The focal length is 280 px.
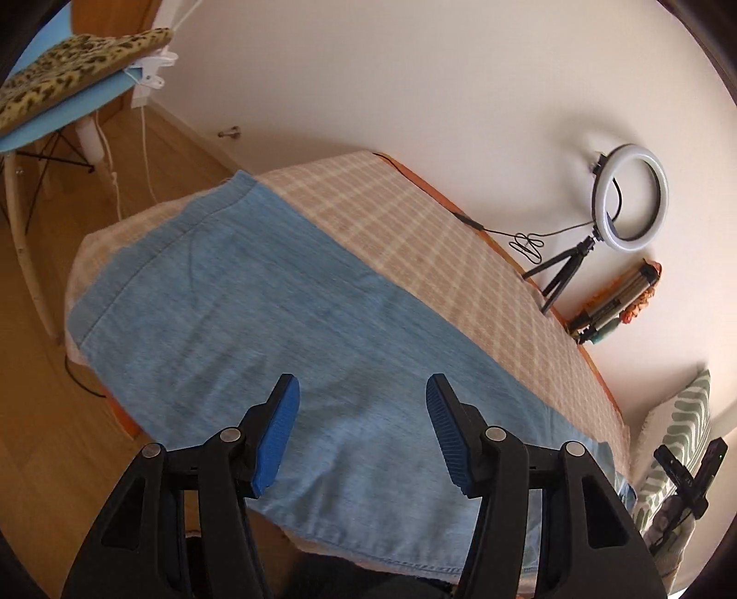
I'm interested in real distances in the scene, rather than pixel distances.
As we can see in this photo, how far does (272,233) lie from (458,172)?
50.5cm

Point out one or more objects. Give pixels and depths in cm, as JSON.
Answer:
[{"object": "pants", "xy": [258, 322], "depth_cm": 18.4}]

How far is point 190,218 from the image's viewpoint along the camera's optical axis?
0.203 m

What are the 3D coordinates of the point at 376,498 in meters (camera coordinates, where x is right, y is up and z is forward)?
(0.008, -0.122, 0.150)

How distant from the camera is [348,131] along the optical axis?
613 millimetres

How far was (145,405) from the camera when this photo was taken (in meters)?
0.120

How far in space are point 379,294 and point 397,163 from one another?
0.454 m

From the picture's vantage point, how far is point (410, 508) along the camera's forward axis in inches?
6.06

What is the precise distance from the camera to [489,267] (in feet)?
1.546

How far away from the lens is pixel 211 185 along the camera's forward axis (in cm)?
74.7

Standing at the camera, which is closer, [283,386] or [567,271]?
[283,386]

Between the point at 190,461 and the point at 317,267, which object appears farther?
the point at 317,267

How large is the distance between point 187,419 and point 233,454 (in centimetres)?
9.0

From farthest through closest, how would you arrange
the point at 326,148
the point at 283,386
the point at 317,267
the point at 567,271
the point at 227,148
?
the point at 227,148, the point at 326,148, the point at 567,271, the point at 317,267, the point at 283,386

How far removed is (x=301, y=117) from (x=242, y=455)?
0.798m

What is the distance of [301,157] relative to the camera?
0.703 m

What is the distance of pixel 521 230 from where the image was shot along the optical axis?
579mm

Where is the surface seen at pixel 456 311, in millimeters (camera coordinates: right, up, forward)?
(110, -6, 324)
